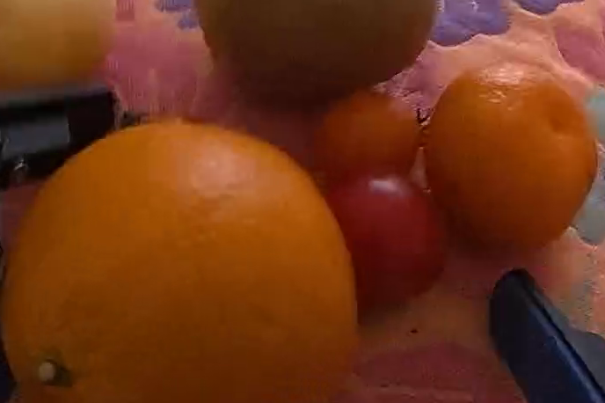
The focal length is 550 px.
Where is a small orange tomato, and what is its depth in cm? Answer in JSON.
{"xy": [368, 135], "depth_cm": 11.6}
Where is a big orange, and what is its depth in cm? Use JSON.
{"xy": [178, 297], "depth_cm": 6.4}
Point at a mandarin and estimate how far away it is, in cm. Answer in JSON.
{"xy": [513, 157], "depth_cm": 10.1}
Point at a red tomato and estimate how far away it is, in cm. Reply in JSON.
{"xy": [389, 236], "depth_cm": 9.7}
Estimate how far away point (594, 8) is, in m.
0.163
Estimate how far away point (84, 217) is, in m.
0.069
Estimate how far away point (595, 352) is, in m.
0.076
